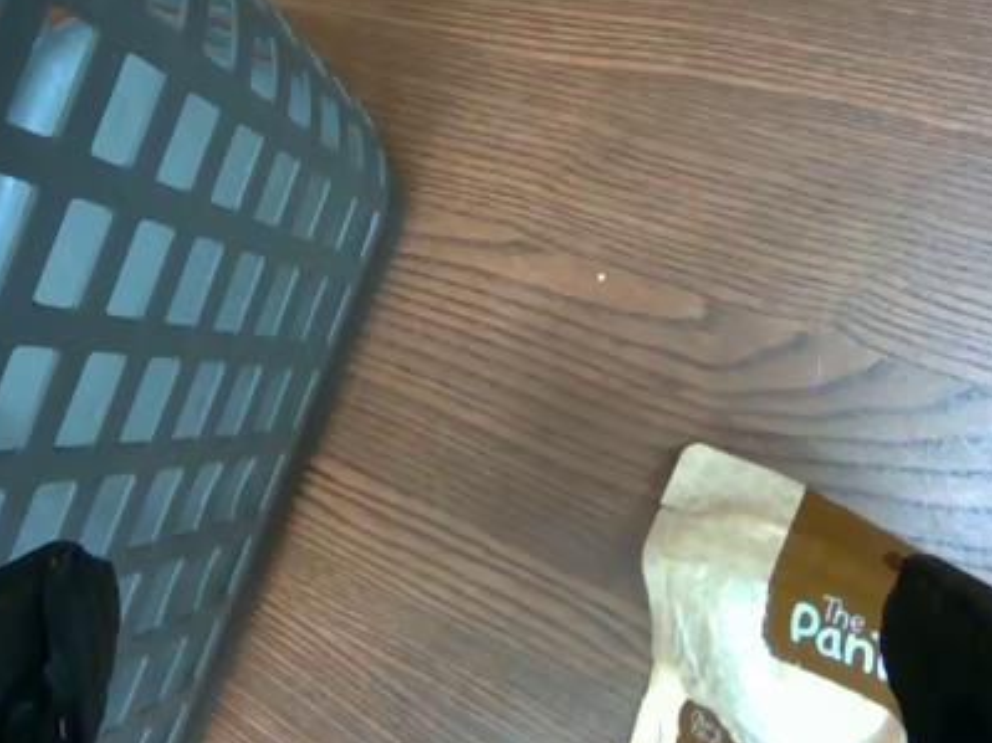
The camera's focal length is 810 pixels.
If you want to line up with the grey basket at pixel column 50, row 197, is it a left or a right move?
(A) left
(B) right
A
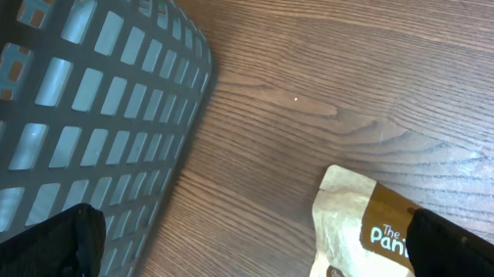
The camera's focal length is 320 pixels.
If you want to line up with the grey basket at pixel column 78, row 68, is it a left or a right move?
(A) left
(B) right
A
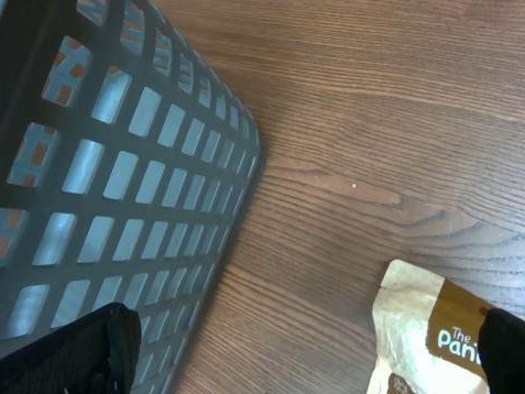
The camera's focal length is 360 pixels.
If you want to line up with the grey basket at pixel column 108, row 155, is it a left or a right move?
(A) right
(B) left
B
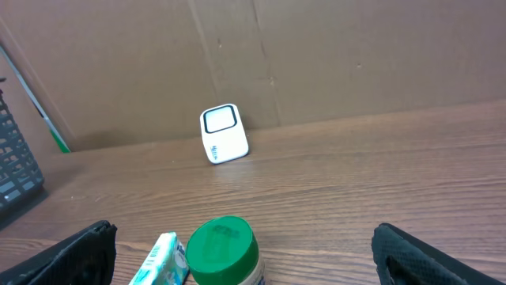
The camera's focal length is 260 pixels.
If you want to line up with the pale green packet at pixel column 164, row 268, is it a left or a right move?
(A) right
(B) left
B
